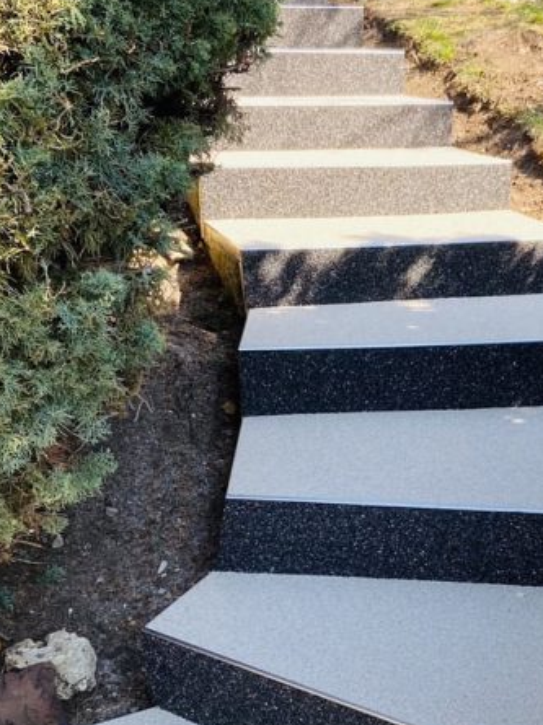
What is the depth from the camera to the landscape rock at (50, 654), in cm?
245.3
